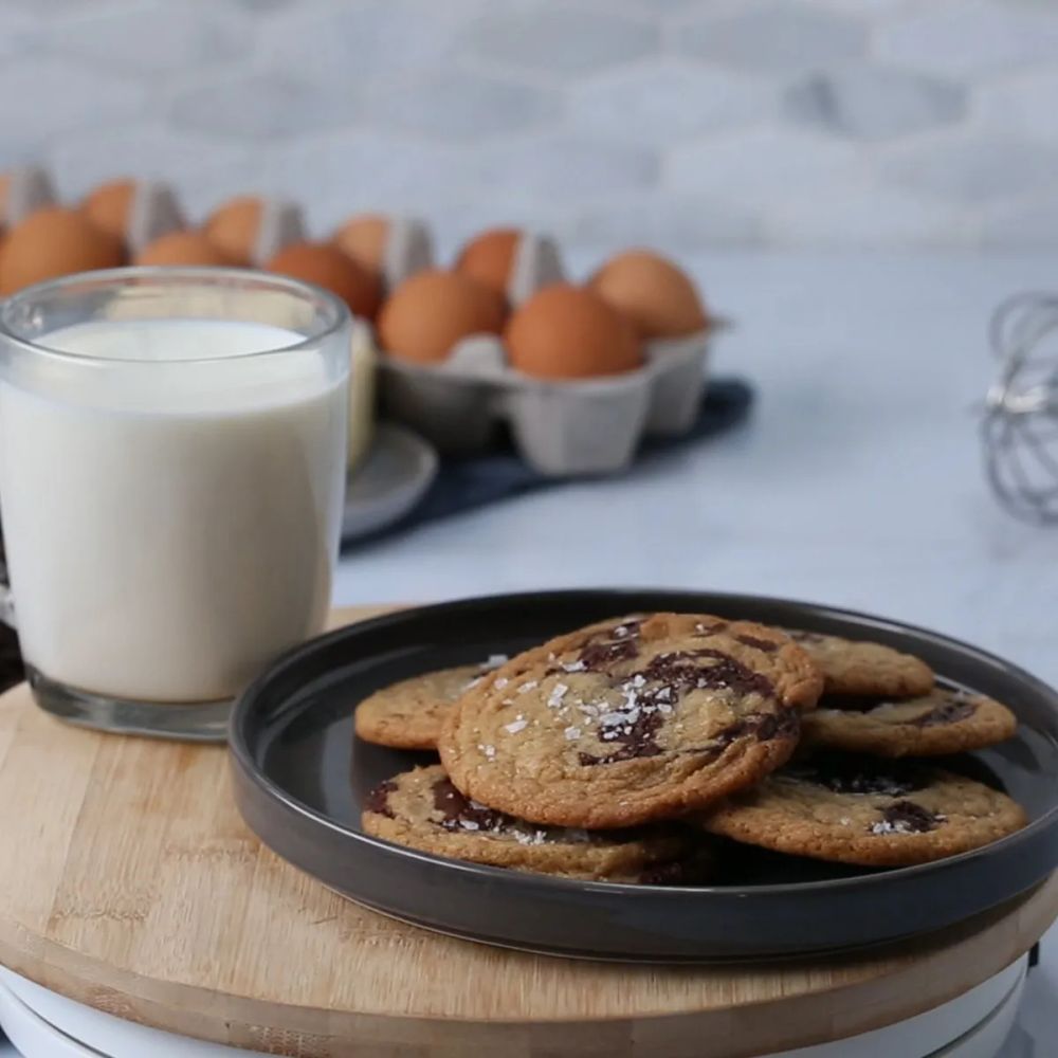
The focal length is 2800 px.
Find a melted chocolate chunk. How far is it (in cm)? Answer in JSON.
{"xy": [706, 674], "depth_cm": 64.7}
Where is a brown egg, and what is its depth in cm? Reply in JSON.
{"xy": [570, 335], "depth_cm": 96.4}
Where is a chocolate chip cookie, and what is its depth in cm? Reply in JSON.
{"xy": [628, 722], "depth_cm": 63.7}
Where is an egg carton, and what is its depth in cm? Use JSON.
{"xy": [545, 404], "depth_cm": 96.4}
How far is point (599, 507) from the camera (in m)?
0.958
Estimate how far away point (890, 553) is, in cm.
92.3
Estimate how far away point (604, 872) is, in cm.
61.6
